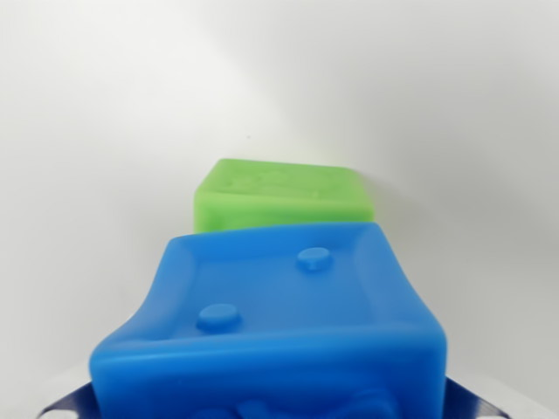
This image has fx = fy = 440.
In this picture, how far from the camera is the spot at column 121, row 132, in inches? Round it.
7 in
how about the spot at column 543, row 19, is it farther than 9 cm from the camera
yes
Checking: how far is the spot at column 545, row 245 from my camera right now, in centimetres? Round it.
19 cm
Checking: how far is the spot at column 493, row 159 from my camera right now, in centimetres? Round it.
18 cm
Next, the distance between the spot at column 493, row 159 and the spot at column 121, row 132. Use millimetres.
146 mm
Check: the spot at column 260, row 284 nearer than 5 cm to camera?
no
